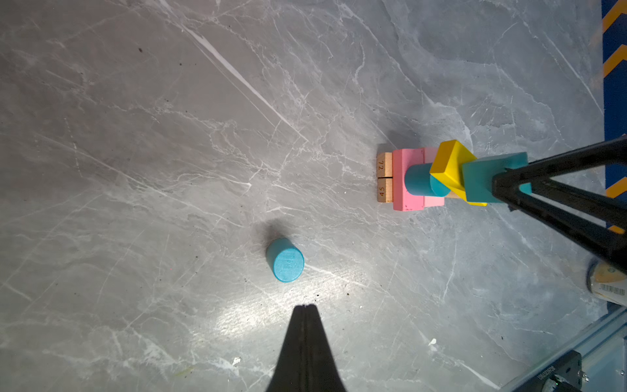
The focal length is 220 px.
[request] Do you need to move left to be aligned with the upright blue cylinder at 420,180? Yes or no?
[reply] no
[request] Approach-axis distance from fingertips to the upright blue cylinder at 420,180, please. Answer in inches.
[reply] Around 5.0 in to go.
